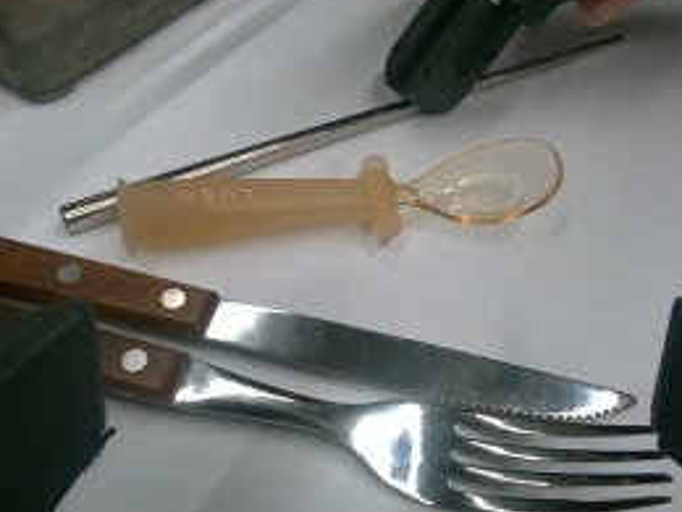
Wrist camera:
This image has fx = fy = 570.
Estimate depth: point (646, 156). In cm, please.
About 20.7 centimetres.

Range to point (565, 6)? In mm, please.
About 273 millimetres.

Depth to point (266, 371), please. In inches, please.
About 5.4 inches.

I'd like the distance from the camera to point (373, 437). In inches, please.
About 5.0 inches.

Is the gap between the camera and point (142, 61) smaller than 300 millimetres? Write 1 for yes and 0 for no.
1

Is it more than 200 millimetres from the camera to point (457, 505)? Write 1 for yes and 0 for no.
0

